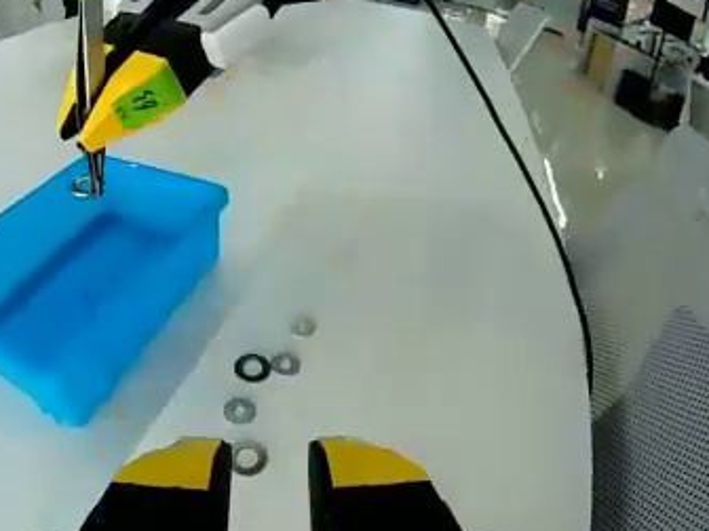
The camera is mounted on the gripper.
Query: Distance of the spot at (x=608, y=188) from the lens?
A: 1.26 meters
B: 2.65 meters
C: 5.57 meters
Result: B
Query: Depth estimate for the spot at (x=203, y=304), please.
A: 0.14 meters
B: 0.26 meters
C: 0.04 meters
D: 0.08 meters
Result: B
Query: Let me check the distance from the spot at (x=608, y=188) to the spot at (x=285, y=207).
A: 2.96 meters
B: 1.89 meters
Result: A
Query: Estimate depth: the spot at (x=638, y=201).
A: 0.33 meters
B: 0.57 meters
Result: A
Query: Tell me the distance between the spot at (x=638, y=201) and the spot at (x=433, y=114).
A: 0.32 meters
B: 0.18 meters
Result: A
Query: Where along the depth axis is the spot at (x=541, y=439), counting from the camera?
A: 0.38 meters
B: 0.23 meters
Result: B
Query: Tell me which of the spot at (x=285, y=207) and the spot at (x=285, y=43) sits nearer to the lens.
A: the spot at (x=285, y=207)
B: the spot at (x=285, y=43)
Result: A
